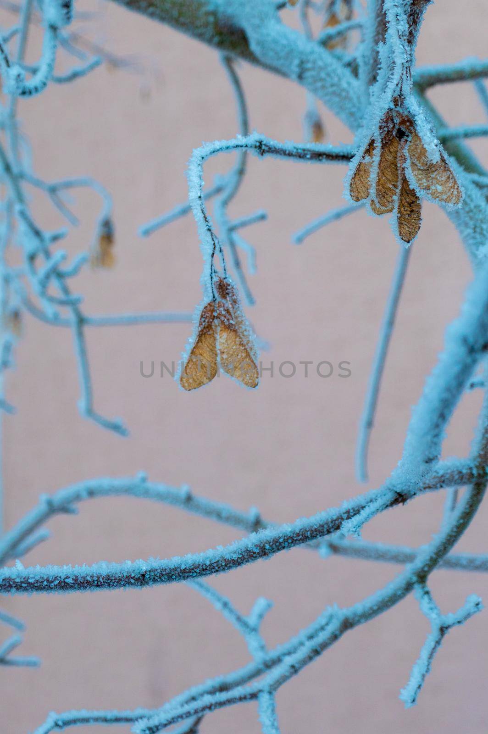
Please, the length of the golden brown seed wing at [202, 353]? 2.6 cm.
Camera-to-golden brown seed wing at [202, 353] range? 27.0 cm.
